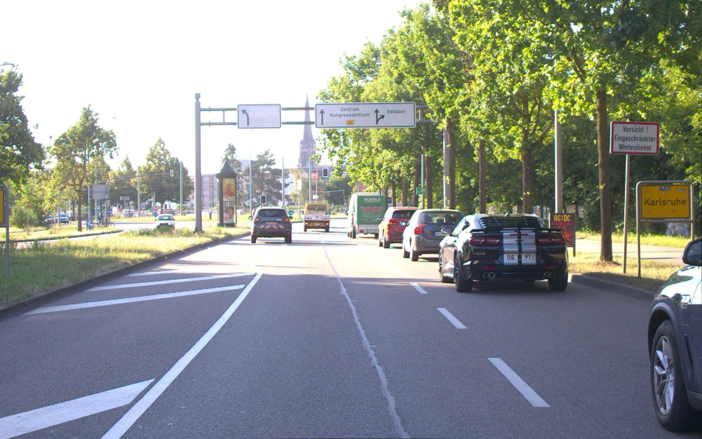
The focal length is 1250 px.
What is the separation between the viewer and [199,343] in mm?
13770

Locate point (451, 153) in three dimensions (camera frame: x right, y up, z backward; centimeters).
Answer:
(560, 333, -6821)

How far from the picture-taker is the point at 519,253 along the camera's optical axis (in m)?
19.8

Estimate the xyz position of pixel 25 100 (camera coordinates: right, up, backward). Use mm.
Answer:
(-19884, 7005, -76953)

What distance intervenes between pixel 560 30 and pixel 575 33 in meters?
0.39

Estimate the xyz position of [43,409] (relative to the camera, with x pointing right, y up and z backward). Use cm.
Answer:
(-228, -144, -934)

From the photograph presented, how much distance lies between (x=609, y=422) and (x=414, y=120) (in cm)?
5362

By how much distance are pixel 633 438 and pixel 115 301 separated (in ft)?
40.7

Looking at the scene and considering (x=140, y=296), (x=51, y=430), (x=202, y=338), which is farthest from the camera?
(x=140, y=296)

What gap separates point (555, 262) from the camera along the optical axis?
65.7 ft

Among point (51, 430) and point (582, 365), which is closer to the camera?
point (51, 430)

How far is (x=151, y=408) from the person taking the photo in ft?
30.9

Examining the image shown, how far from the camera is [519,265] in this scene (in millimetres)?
20011

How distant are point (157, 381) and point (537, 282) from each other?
10.5m

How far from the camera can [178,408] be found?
9383 mm

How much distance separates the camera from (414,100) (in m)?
62.4

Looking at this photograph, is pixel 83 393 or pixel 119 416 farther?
pixel 83 393

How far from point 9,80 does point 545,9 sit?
188 ft

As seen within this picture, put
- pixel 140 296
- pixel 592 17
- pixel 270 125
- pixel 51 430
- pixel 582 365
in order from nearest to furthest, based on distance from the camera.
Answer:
1. pixel 51 430
2. pixel 582 365
3. pixel 140 296
4. pixel 592 17
5. pixel 270 125

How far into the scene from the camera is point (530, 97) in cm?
3689

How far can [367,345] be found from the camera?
13.6 metres

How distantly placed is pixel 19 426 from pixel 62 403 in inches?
38.5

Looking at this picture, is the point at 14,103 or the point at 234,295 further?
the point at 14,103
